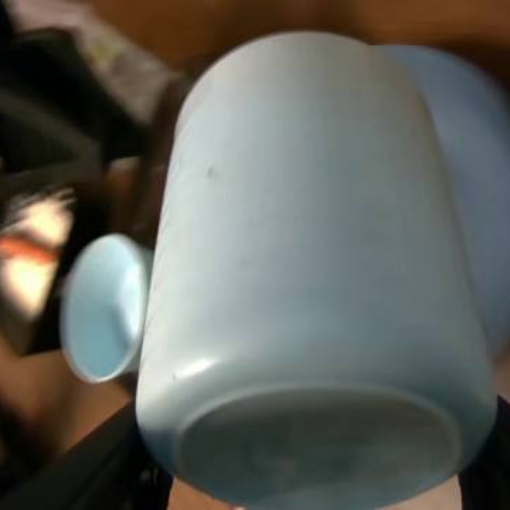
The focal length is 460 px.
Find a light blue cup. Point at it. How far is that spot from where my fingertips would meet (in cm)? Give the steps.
Where the fingertips would meet: pixel (299, 421), depth ≈ 9.5 cm
Light blue cup: pixel (104, 303), depth ≈ 42.8 cm
Ahead = object depth - fingertip depth = 42.8 - 9.5 = 33.3 cm
Right of the fingertips ≈ -18.3 cm
Down from the fingertips ≈ 1.3 cm
Distance = sqrt(ahead^2 + right^2 + down^2) = sqrt(33.3^2 + (-18.3)^2 + 1.3^2) = 38.0 cm
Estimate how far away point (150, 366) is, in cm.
7.3
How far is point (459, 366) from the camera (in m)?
0.07
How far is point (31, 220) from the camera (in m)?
0.56
